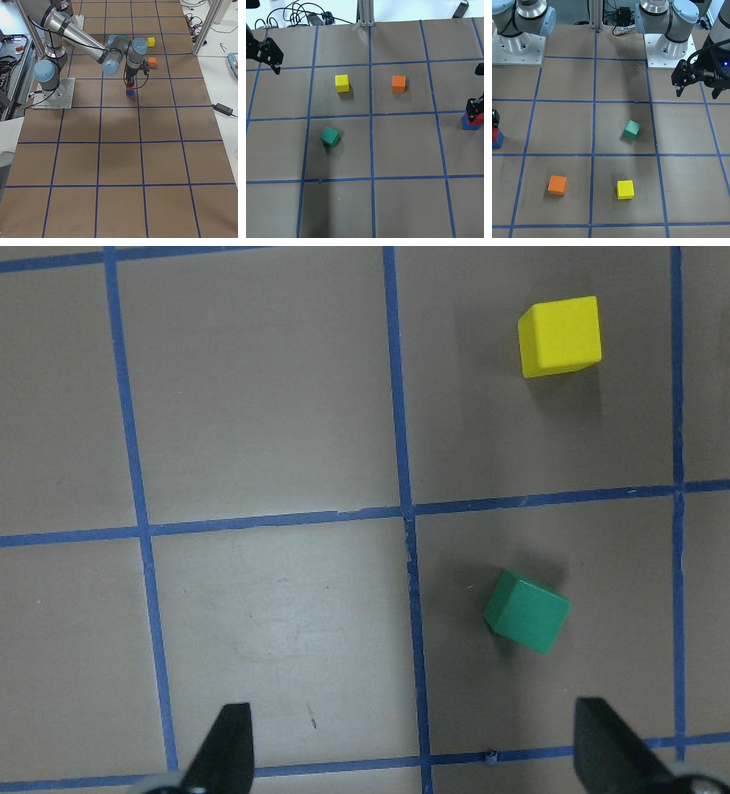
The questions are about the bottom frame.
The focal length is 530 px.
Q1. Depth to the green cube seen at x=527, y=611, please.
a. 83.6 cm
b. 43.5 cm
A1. b.

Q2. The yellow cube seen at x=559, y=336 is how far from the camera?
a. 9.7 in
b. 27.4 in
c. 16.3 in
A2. c.

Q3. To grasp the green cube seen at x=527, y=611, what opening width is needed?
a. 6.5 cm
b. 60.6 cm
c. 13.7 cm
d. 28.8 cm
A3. a.

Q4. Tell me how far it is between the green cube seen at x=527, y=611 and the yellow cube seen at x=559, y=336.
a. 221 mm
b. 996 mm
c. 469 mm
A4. a.

